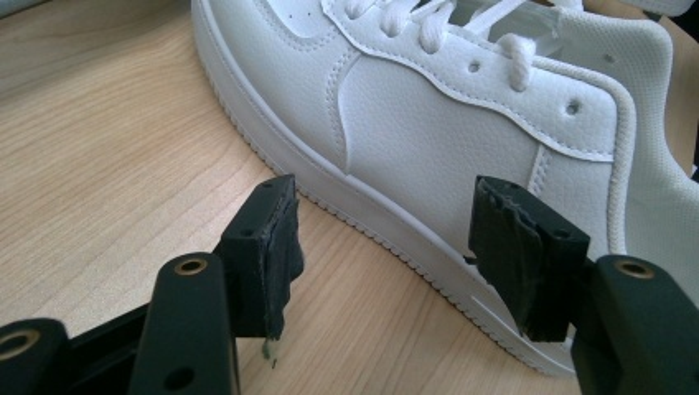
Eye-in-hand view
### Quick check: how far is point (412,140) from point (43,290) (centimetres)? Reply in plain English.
Roughly 13.9 centimeters.

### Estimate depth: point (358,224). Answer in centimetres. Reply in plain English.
I'd estimate 16.5 centimeters.

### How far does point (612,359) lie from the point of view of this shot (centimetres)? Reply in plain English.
It's about 6.2 centimeters away.

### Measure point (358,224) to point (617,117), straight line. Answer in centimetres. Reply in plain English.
approx 10.3 centimeters

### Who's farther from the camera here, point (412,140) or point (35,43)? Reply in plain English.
Point (35,43), by depth.

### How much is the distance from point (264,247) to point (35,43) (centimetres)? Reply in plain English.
Around 16.8 centimeters, point to point.

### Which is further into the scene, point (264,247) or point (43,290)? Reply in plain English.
The farther one is point (43,290).

